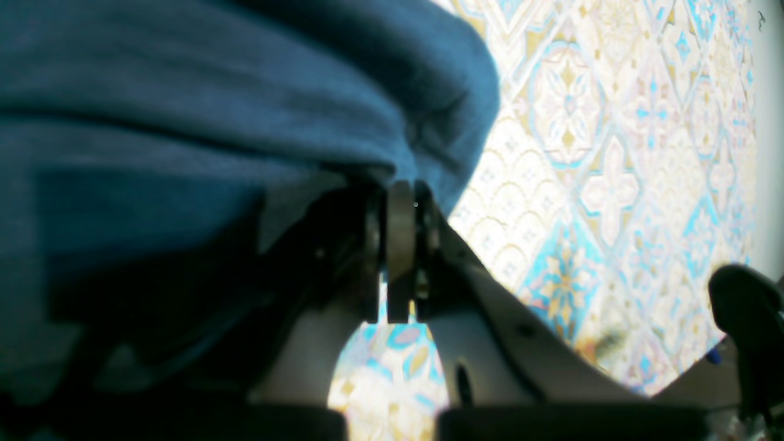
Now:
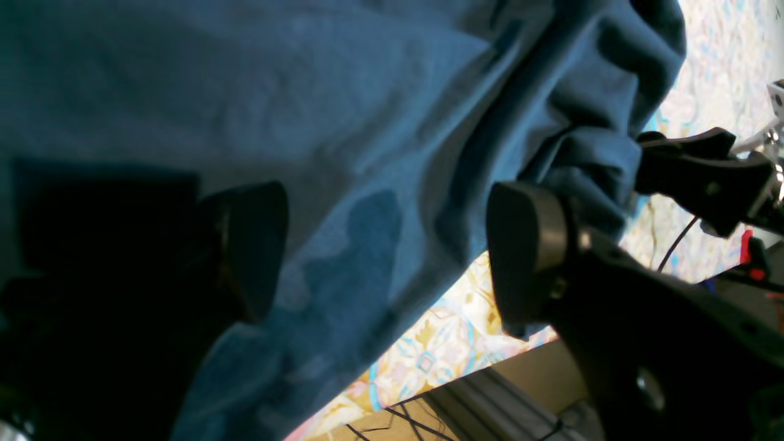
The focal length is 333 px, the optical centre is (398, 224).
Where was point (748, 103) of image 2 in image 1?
[718, 159]
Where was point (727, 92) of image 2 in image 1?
[687, 156]
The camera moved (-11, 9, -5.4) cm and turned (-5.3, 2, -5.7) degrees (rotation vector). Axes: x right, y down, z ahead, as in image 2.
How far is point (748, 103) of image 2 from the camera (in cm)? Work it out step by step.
Match in image 1: (718, 159)
Lens distortion: too large to triangulate
Depth by eye: about 44.9 cm
